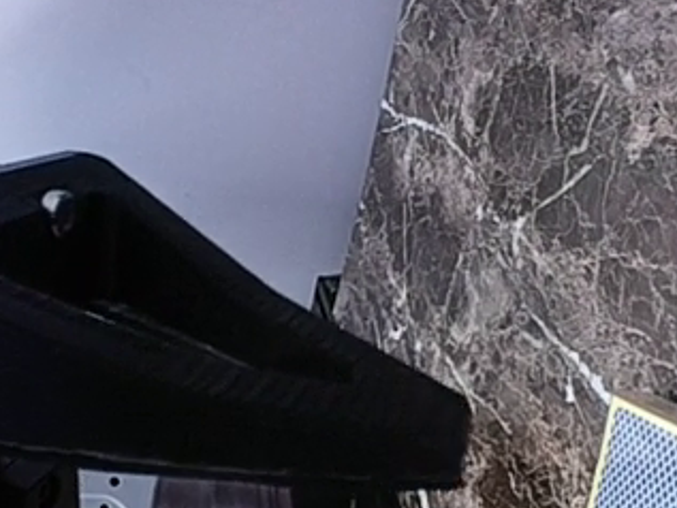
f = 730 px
Operator: Would you say point (641, 133) or point (242, 69) is farther from the camera?
[a] point (641, 133) [b] point (242, 69)
Robot: [b]
Operator: Work out which of point (214, 419) and point (609, 504) is closer to the camera.
[a] point (609, 504) [b] point (214, 419)
Robot: [b]
Operator: what depth is point (342, 62) at
[a] 56.8 cm [b] 35.8 cm
Robot: [a]
Operator: Depth to point (154, 212), please.
[a] 22.2 cm [b] 11.0 cm
Robot: [b]
Operator: How far away from the viewer does point (663, 246) sit?
[a] 25.0 cm [b] 12.0 cm
Robot: [a]
Operator: Between point (342, 62) and point (641, 133), how far is it?
[a] 8.0 cm [b] 34.0 cm [c] 3.9 cm [d] 16.5 cm
Robot: [b]
